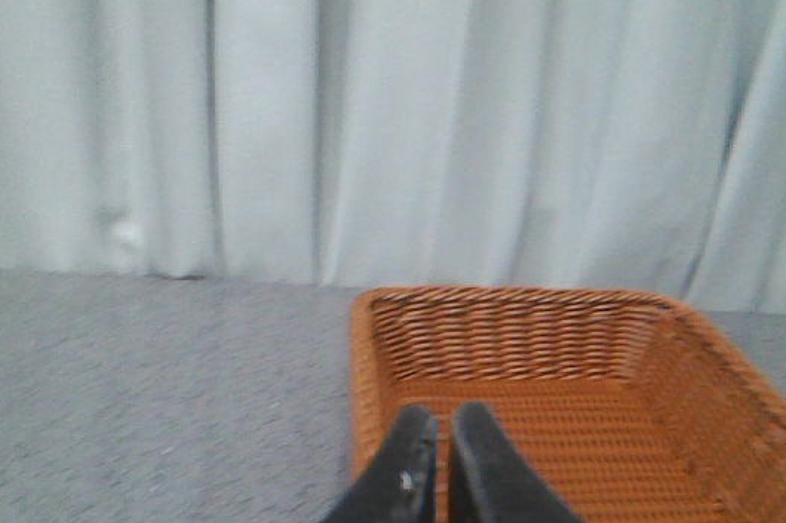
How far ahead of the fingertips, along the gripper's axis, is the brown basket located at <589, 405>? Roughly is fine. Tell me briefly.
Looks like 331 mm.
Need the left-right offset of the brown basket located at <589, 405> wrt the fingertips. Roughly is fine. Tell me briefly.
Maybe 104 mm right.
